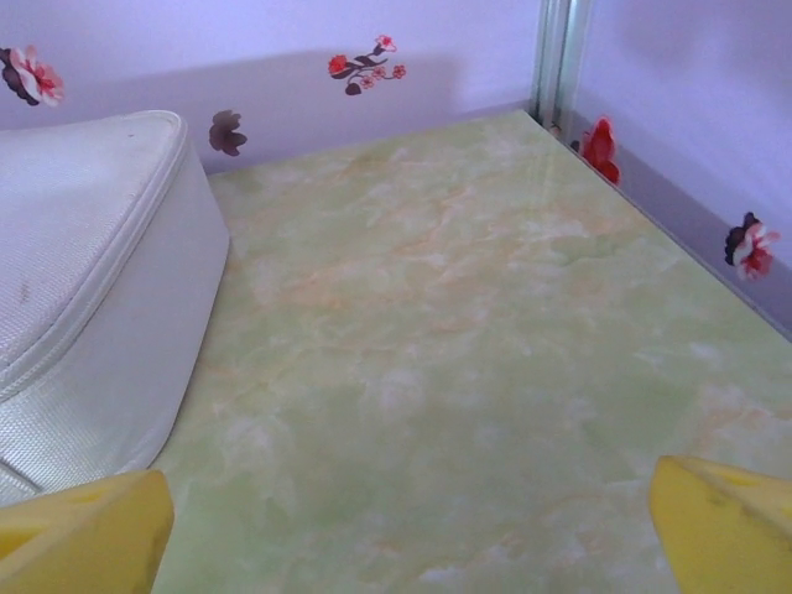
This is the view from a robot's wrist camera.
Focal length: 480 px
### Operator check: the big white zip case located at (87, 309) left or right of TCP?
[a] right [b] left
b

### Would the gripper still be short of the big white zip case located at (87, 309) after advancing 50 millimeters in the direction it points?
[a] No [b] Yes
b

